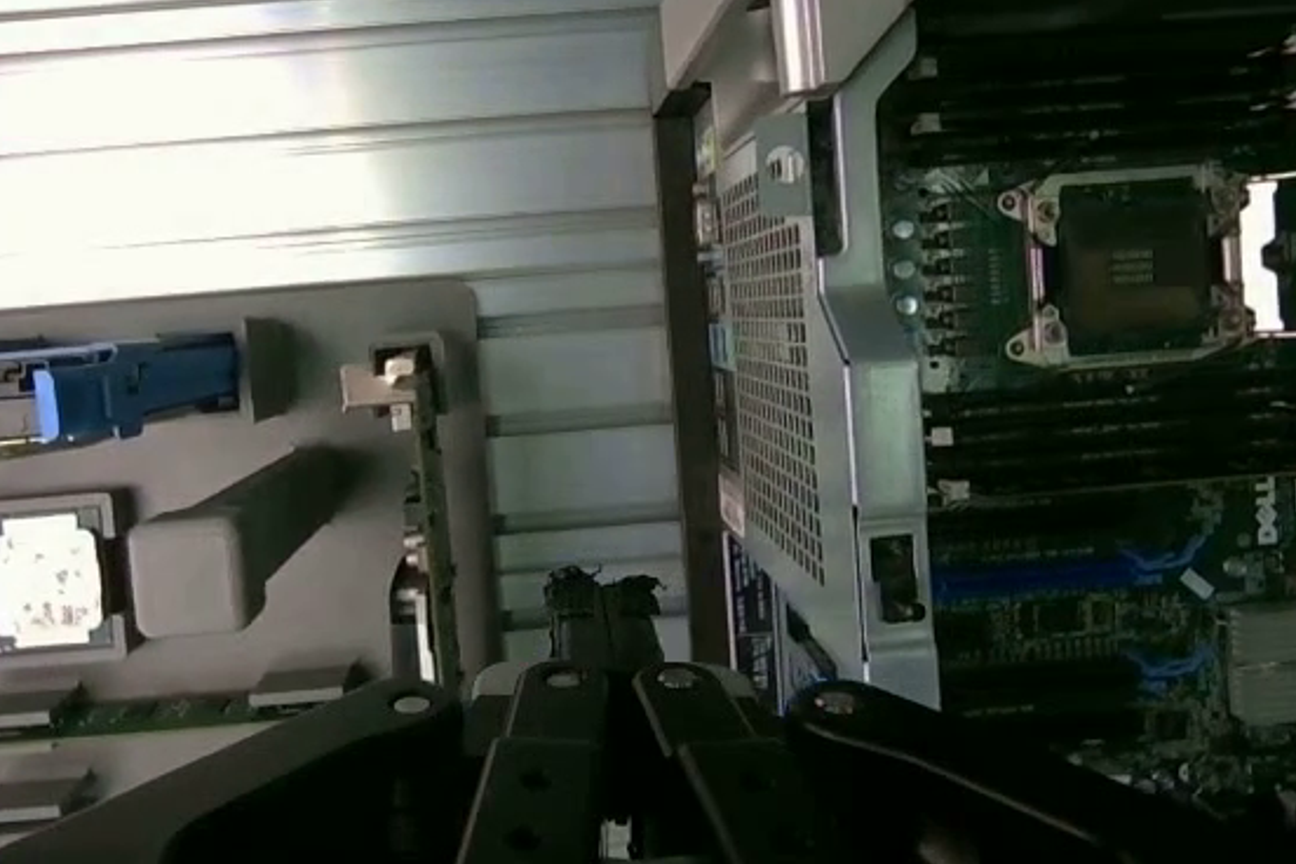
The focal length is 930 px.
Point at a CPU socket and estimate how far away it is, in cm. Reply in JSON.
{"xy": [1132, 252], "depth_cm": 35.3}
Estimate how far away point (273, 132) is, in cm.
36.9
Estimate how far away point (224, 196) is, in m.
0.370
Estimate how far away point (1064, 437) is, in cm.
35.3
